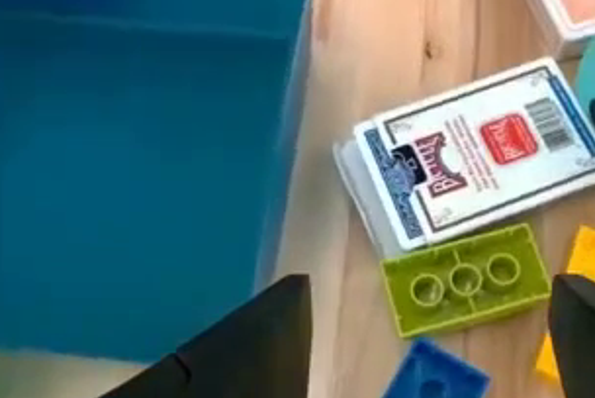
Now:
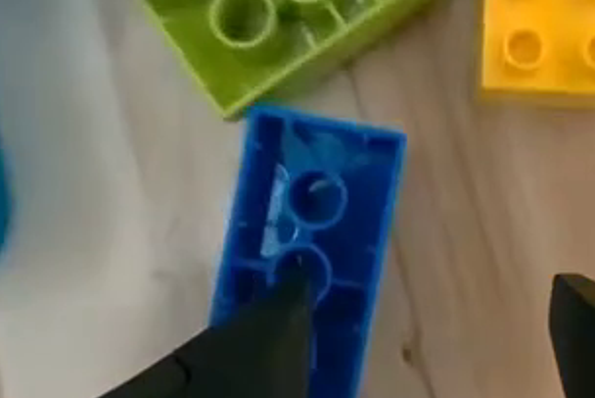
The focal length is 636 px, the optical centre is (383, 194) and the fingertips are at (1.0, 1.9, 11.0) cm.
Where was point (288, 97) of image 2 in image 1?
[432, 337]
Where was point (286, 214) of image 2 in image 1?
out of view
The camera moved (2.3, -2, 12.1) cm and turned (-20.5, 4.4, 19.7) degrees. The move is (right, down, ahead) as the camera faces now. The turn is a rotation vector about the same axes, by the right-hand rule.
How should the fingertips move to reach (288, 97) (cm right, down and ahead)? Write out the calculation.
Match in image 1: (432, 337)
Lens distortion: small
With the camera's turn undone = (432, 337) rotated by (20.5, -4.4, -19.7) degrees = (389, 95)
Shift in x = 389 - 288 = 101 px
Pixels from centre = 389 - 383 = 6 px
Depth = (focal length × move right - pixels from centre × move ahead) / shift = (636 × 2.3 - 6 × 12.1) / 101 = (1462.8 - 72.6) / 101 = 1390.2 / 101 = 13.8 cm
Right of the camera = (x - centre x) × depth / focal length = (288 - 383) × 13.8 / 636 = -2.1 cm
Down from the camera = (y - centre y) × depth / focal length = (97 - 194) × 13.8 / 636 = -2.1 cm
Offset = (right, down, depth) - fingertips = (-2.1, -2.1, 13.8) - (1.0, 1.9, 11.0) = (-3.1, -4.0, 2.8) cm
Between the fingers? no
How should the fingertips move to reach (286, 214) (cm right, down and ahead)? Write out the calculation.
Match in image 1: out of view, so can't triangulate
Estimated depth ≈ 13.1 cm
Right of the camera = (x - centre x) × depth / focal length = (286 - 383) × 13.1 / 636 = -2.0 cm
Down from the camera = (y - centre y) × depth / focal length = (214 - 194) × 13.1 / 636 = 0.4 cm
Offset = (right, down, depth) - fingertips = (-2.0, 0.4, 13.1) - (1.0, 1.9, 11.0) = (-3.0, -1.5, 2.1) cm
Between the fingers? no
